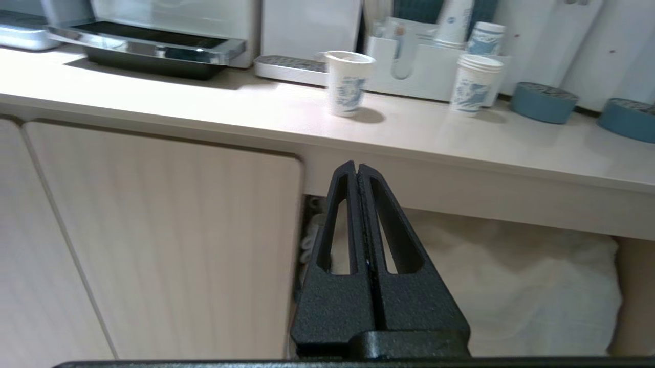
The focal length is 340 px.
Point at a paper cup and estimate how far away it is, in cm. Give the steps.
Position in the image: (349, 64)
Endpoints: (349, 51), (349, 116)
Span in pixels = 116 - 51 = 65 px
Real span: about 10.4 cm
Distance from the camera = focal length * real span / span in pixels = 340 * 10.4 / 65 = 54.4 cm
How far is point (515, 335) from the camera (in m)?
0.778
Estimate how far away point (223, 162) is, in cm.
49.7
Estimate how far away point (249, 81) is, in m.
0.646
